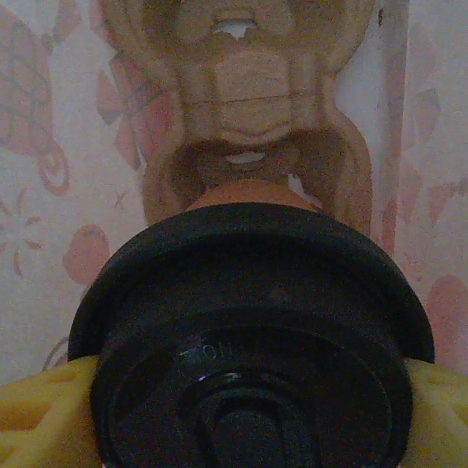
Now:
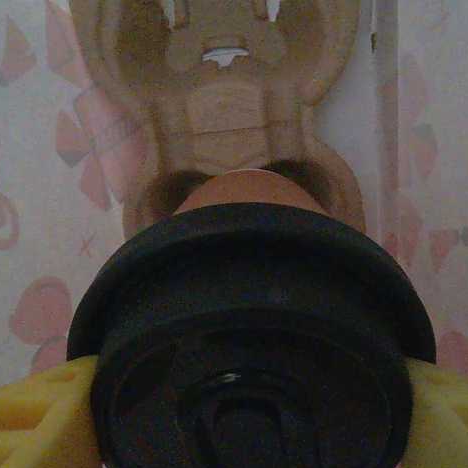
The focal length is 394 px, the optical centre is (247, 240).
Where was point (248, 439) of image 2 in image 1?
moved
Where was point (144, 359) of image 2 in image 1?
on the gripper
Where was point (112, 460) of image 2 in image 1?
on the gripper
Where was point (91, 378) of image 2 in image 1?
on the gripper
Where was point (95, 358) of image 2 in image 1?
on the gripper
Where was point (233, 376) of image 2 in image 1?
moved
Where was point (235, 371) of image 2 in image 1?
moved
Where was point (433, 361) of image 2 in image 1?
on the gripper
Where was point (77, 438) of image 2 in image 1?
on the gripper
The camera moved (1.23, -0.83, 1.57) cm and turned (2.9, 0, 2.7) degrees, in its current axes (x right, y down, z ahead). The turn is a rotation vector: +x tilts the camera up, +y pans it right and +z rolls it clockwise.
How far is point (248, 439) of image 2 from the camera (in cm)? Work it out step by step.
Match in image 1: it moved, so can't triangulate
Estimated depth ≈ 7.5 cm
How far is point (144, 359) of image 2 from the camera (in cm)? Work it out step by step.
Match in image 1: it moves with the camera, so can't triangulate
Estimated depth ≈ 7.0 cm
